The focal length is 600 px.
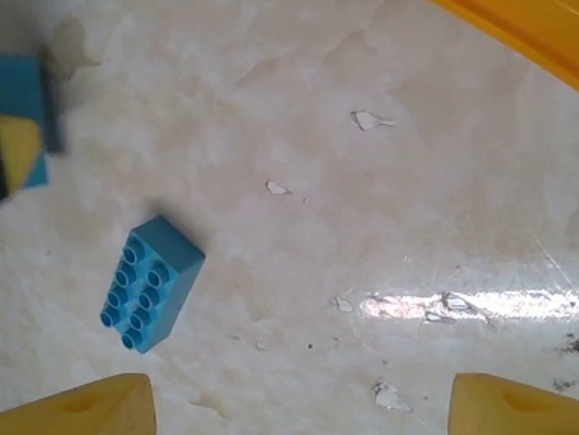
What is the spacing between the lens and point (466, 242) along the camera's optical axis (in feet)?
0.667

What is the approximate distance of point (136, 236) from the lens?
271 mm

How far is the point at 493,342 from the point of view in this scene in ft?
0.693

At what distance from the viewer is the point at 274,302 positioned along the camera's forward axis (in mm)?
264

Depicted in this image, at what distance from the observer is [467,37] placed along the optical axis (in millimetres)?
178

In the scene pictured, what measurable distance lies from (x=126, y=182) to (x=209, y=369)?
10.3 centimetres

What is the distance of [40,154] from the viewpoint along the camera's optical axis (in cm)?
28.7

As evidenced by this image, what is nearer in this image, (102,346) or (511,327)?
(511,327)

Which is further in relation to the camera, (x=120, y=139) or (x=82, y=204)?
(x=82, y=204)

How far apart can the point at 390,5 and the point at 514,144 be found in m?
0.059

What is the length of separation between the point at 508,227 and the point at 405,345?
0.067 metres

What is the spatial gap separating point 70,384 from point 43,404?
341 millimetres

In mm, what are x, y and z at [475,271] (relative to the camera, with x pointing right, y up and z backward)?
(64, -18, -206)

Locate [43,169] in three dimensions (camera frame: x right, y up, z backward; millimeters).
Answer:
(-121, 24, -293)

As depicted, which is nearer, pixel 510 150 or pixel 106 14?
pixel 510 150

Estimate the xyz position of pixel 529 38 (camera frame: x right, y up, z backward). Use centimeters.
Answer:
(5.8, 4.3, -13.9)

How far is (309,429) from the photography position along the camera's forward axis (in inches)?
11.06

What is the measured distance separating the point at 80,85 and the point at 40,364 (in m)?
0.214

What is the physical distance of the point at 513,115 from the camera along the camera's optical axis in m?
0.179

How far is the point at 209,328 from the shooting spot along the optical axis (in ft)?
0.967

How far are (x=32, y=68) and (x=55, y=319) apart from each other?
0.168 m

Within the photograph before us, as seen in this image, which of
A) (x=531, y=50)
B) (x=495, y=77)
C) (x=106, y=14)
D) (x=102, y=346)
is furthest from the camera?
(x=102, y=346)

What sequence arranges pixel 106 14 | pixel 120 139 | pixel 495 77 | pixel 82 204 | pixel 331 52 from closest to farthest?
pixel 495 77 < pixel 331 52 < pixel 106 14 < pixel 120 139 < pixel 82 204
